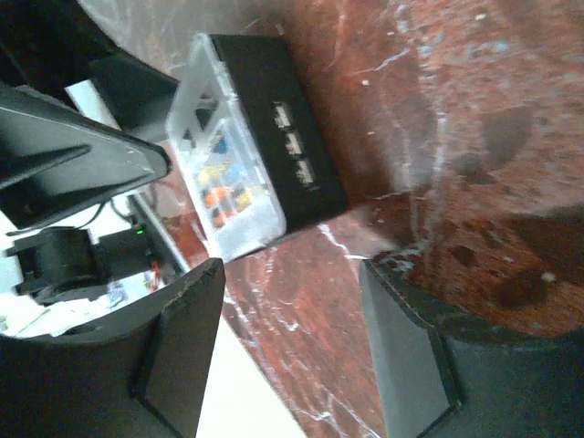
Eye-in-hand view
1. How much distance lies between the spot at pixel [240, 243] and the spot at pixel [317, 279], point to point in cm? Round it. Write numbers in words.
five centimetres
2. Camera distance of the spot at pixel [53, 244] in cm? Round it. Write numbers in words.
thirty-eight centimetres
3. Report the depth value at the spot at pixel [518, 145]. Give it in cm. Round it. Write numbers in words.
nine centimetres
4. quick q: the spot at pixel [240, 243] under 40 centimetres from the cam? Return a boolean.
true
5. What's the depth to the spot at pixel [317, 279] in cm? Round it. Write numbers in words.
nineteen centimetres
